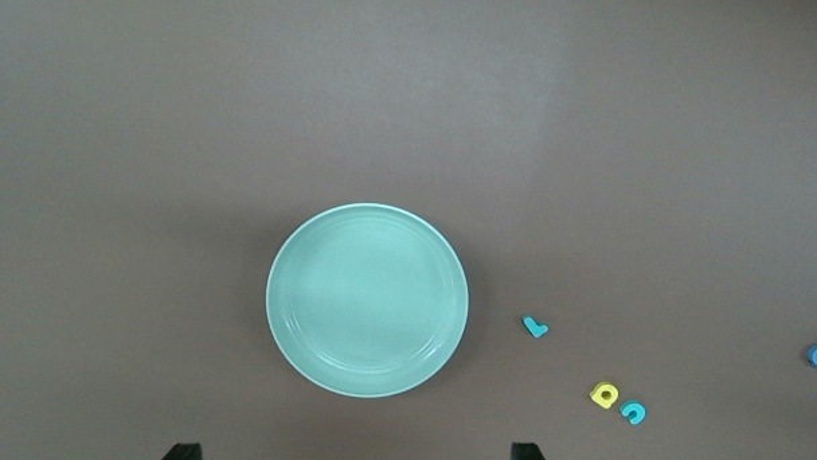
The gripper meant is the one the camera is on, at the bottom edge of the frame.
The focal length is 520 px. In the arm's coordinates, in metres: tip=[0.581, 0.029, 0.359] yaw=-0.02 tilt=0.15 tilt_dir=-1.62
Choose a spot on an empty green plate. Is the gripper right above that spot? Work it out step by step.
Empty green plate: at (368, 300)
Going straight down, the gripper lands at: (382, 233)
Offset right in the picture: about -0.016 m
Offset up in the picture: about -0.068 m
Picture right, in the arm's axes = (cos(yaw), sin(yaw)) = (cos(-0.02), sin(-0.02)) = (1.000, -0.020)
Picture up, in the arm's axes = (-sin(yaw), cos(yaw)) = (0.020, 1.000)
Move = offset right * picture right + offset up * picture up = -0.016 * (1.000, -0.020) + (-0.068) * (0.020, 1.000) = (-0.017, -0.068) m
Goal = tip + move = (0.581, 0.029) + (-0.017, -0.068) = (0.564, -0.039) m
Distance to move = sqrt((-0.017)^2 + (-0.068)^2) = 0.070 m
Lined up (within 0.02 m)? 0.070 >= 0.02, so no
